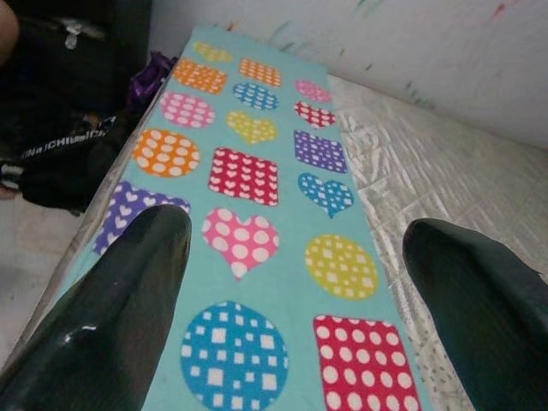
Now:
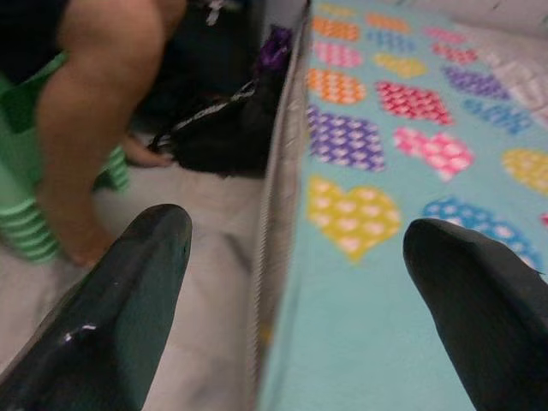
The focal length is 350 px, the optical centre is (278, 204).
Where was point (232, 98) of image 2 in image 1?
[88, 134]
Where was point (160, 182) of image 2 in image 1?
out of view
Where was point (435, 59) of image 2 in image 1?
[292, 121]
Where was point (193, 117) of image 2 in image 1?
[44, 147]
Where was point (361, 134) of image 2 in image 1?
hidden
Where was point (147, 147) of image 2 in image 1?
out of view
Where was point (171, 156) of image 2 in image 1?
[15, 187]
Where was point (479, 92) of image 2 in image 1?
[319, 164]
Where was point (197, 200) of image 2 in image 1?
[36, 241]
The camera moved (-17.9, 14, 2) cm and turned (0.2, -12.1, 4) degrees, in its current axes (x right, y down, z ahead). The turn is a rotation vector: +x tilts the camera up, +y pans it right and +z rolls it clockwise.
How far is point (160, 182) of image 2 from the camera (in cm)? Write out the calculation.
Match in image 1: out of view, so can't triangulate
Depth by eye ≈ 96.7 cm
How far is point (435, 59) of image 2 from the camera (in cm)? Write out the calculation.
Match in image 1: (292, 121)
Lens distortion: small
With the camera's turn undone = (292, 121) rotated by (-0.2, 12.1, -4) degrees = (362, 116)
Disparity in x = 362 − 435 = -73 px
Pixels from centre = 362 − 278 = 84 px
Depth = (focal length × move right − pixels from centre × move ahead) / disparity = (350 × (-17.9) − 84 × 2) / (-73) = (-6265 − 168) / (-73) = -6433 / (-73) = 88.1 cm
